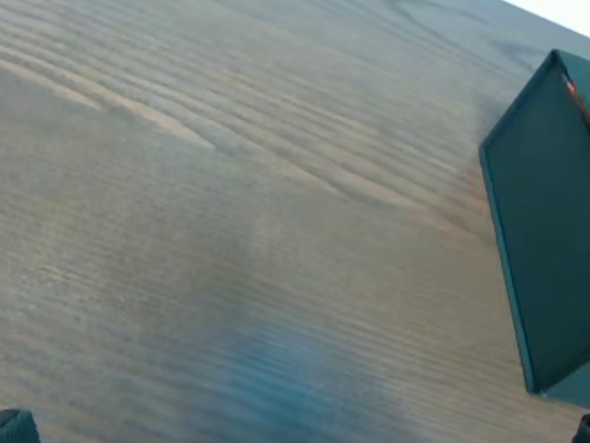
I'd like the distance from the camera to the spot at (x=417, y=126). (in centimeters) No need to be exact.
38 cm
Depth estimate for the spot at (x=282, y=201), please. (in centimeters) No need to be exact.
30 cm
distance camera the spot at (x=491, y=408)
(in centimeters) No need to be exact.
26 cm
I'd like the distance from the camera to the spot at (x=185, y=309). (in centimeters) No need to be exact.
24 cm
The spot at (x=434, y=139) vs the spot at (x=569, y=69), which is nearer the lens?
the spot at (x=569, y=69)
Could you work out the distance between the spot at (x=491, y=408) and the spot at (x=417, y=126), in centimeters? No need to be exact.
19 cm
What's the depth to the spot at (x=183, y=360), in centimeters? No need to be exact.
23 cm
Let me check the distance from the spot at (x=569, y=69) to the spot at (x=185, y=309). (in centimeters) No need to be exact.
24 cm
